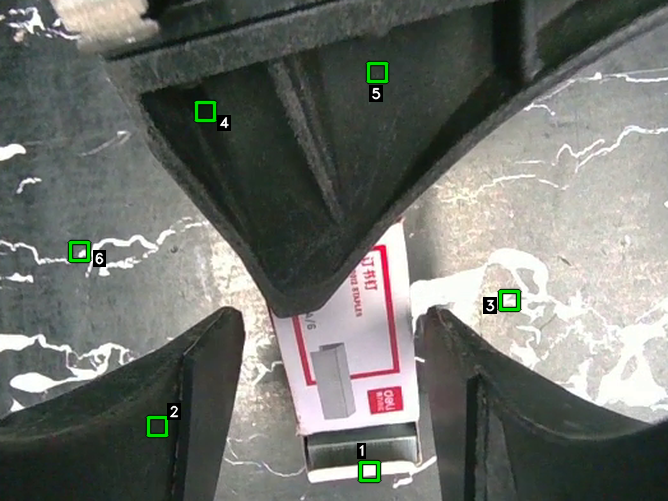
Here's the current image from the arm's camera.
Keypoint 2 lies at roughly 0.09m from the camera.
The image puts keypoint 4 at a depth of 0.10m.
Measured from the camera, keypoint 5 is 0.09m away.
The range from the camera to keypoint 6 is 0.19m.
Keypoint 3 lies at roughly 0.18m from the camera.
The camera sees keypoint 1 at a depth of 0.18m.
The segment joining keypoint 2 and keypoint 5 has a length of 0.07m.
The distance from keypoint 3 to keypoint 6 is 0.15m.
